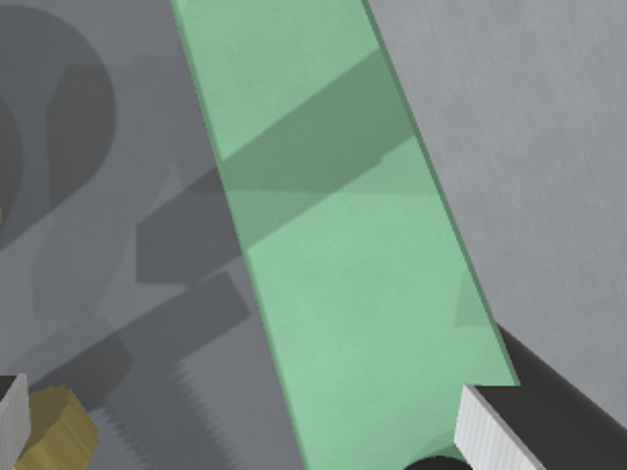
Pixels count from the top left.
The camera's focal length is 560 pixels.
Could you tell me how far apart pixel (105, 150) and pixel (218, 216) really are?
~32 mm
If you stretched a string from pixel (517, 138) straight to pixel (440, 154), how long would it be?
~112 mm
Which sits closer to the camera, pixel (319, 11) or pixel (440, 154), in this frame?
pixel (319, 11)
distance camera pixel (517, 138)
~911 mm
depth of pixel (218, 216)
~138 mm
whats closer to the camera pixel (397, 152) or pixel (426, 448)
pixel (397, 152)
